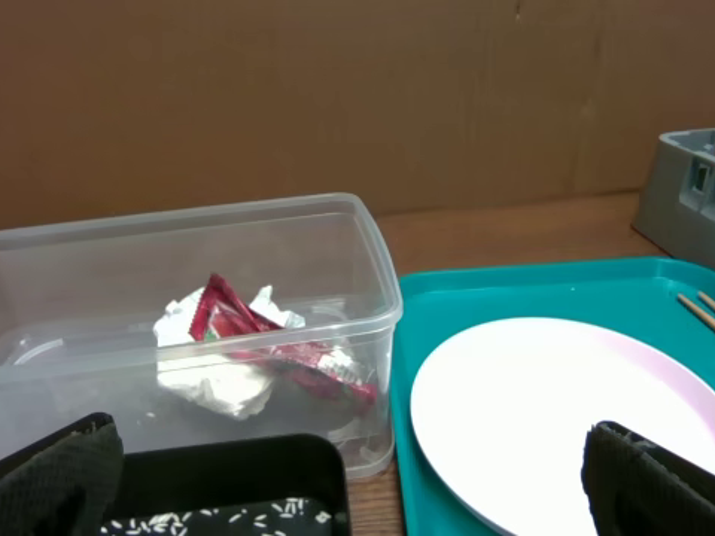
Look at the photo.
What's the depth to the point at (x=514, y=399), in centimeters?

Roughly 32.0 centimeters.

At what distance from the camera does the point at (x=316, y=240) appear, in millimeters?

405 millimeters from the camera.

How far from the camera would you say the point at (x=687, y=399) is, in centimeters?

The camera is 29.9 centimeters from the point at (x=687, y=399).

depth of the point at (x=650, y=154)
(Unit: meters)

The depth is 0.617 meters.

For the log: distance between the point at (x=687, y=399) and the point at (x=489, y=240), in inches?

Around 11.0 inches, point to point.

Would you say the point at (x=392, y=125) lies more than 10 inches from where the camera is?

yes

